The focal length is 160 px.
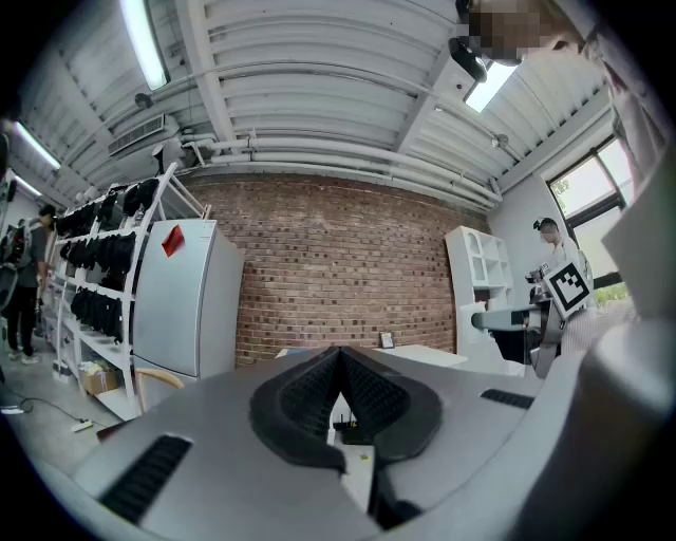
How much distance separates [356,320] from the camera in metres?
1.347

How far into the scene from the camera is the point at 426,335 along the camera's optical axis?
4.625 feet

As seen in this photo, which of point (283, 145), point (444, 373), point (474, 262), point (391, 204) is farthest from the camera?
point (391, 204)

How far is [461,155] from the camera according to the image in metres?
1.492

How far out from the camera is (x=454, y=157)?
1.581m

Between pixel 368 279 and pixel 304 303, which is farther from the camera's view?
pixel 368 279

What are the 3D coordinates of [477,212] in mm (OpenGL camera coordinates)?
(2283, 941, -2018)

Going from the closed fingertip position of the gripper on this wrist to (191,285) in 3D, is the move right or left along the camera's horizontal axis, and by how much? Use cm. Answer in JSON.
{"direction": "left", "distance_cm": 75.5}

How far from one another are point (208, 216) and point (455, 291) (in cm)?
269.5

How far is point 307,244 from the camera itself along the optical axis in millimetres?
1441

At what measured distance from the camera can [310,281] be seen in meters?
1.365

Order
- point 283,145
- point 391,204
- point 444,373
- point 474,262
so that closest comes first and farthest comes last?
point 444,373
point 283,145
point 474,262
point 391,204

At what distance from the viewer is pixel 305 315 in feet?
4.242

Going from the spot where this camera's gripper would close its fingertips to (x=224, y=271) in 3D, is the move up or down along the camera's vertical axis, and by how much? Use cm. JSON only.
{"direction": "up", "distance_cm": 5.1}

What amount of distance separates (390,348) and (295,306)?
2.907 ft

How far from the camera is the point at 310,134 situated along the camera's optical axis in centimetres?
147.0

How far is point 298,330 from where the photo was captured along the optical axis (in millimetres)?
1253

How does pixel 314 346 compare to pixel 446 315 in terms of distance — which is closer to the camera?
pixel 314 346

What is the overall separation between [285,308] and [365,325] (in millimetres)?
707

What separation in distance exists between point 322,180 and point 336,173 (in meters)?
0.177

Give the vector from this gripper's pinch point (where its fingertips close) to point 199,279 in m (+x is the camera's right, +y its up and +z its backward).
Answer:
(-0.715, 0.008, -0.559)

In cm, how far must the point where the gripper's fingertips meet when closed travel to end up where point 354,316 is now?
129.6

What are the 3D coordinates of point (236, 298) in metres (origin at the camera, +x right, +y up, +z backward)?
(-0.792, -0.218, -1.121)

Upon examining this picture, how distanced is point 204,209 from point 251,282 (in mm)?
920

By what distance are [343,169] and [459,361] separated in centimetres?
190.2

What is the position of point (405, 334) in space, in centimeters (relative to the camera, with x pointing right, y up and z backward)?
(63.8, -60.1, -138.0)
